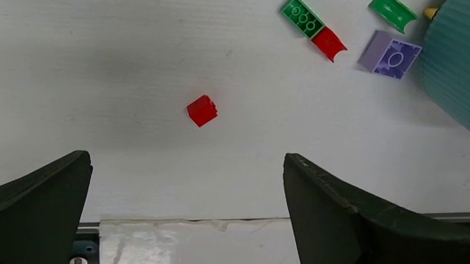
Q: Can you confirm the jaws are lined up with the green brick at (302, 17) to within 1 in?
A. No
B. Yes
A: A
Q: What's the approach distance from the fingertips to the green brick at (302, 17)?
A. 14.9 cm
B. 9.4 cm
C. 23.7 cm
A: A
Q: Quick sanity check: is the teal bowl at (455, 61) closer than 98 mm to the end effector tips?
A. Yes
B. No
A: B
